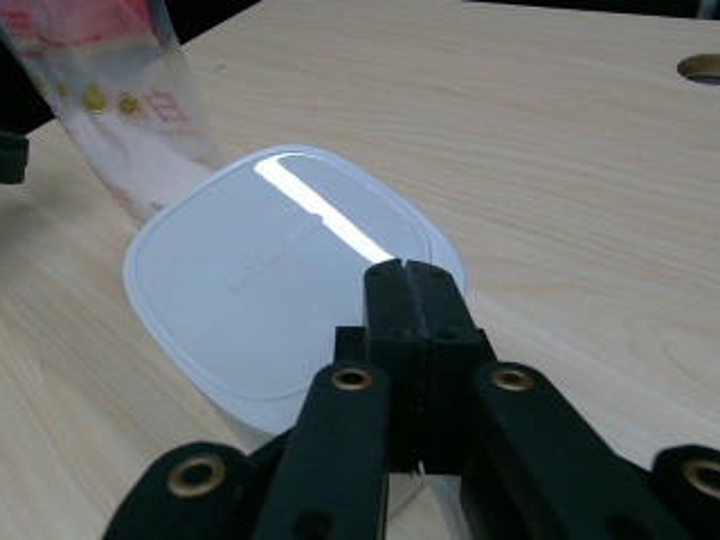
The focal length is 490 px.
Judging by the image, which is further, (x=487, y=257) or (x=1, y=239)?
(x=1, y=239)

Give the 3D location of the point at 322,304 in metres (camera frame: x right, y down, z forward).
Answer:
(-0.010, 0.009, 0.126)

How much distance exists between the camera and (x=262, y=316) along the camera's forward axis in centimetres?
12.3

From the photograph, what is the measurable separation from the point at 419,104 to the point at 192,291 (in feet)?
1.06

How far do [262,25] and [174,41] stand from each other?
0.45 metres

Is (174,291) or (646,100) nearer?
(174,291)

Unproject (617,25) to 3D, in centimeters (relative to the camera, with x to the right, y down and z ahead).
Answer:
(23.2, -22.0, 43.6)

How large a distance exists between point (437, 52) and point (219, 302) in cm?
41.5

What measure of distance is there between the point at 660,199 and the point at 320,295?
0.25 metres

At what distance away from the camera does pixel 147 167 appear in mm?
240

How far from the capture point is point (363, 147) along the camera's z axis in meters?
0.38

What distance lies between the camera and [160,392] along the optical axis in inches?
10.08

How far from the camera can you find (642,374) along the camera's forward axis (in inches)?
8.52

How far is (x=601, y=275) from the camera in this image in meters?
0.26

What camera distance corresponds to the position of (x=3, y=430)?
0.26m

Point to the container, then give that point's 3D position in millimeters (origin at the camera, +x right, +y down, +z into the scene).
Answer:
(97, 93), at (-119, -80, 222)

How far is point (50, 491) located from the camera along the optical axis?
0.23 m

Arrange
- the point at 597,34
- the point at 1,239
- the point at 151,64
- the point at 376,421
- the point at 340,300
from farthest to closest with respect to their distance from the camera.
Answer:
the point at 597,34, the point at 1,239, the point at 151,64, the point at 340,300, the point at 376,421
